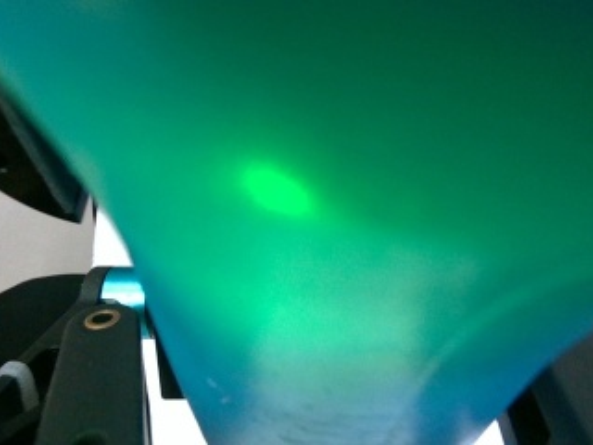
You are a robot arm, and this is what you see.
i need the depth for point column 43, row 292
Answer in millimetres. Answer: 379 millimetres.
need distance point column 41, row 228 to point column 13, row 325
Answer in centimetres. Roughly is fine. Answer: 108 centimetres.
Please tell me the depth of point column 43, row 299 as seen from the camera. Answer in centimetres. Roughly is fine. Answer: 37 centimetres.
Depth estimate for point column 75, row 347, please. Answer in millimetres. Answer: 63 millimetres.
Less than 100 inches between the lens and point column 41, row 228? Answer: Yes.
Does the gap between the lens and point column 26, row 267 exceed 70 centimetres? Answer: Yes.
